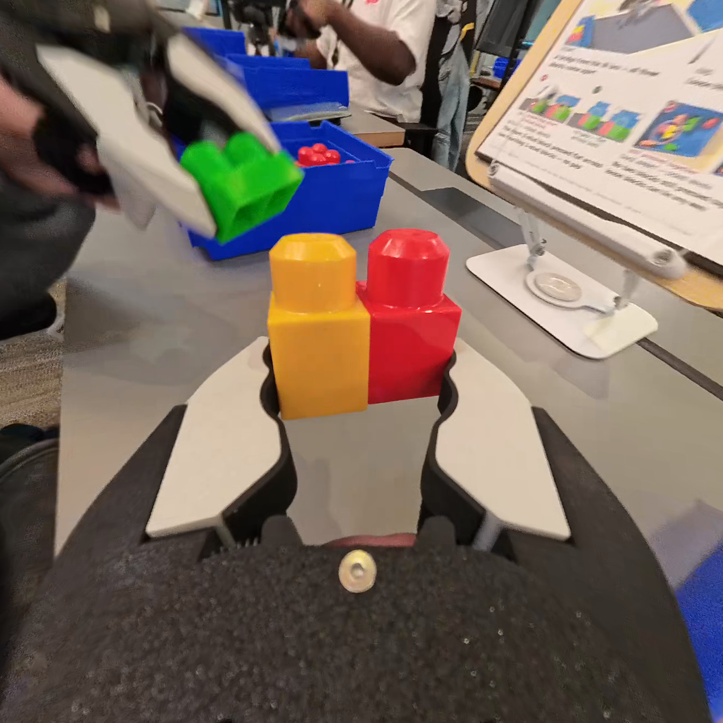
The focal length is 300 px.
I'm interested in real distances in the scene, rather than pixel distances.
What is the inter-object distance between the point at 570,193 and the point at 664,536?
0.307 metres

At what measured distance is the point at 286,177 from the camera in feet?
0.591

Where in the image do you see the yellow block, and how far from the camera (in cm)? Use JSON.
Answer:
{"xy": [319, 344], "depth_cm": 9.5}

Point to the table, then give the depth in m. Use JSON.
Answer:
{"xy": [156, 332], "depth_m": 0.315}

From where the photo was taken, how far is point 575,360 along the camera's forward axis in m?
0.346

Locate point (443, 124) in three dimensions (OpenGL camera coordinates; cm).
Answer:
(33.0, 94.9, -121.6)

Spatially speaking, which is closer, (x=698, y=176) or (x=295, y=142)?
(x=698, y=176)

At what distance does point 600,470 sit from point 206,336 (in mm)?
390

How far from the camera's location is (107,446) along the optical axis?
235 mm

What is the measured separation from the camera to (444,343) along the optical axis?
0.107 metres

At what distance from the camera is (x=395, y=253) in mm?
92

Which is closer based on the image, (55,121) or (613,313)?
(55,121)

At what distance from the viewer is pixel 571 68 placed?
30.9cm

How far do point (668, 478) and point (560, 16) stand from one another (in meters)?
0.470

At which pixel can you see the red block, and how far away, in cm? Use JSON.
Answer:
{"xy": [409, 328], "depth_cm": 10.0}

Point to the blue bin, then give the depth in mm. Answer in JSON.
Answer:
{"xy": [336, 196], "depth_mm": 427}

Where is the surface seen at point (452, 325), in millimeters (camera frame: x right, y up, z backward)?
(31, 12, -103)

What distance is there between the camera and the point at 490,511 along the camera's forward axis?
6.2cm

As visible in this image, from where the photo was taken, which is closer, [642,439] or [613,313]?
[642,439]

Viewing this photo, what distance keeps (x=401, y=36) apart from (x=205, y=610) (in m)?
1.416

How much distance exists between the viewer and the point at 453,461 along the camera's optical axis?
72 millimetres
